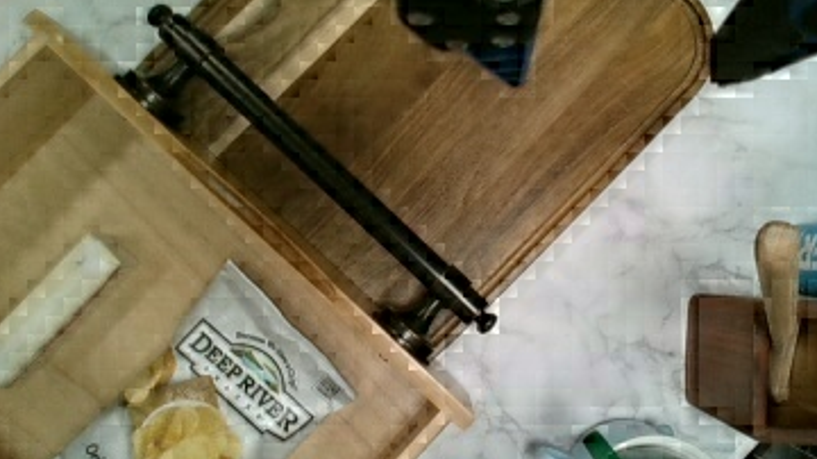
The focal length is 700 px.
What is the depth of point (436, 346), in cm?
52.2
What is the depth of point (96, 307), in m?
0.495
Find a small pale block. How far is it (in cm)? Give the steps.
Pixel: (48, 314)
Endpoints: (27, 295), (62, 327)
Apparent size = sqrt((62 - 27)^2 + (327 - 295)^2) = 47 px
Actual size: about 3.0 cm
Depth = focal length * actual size / apparent size = 700 * 3.0 / 47 = 44.7 cm
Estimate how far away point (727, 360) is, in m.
0.487
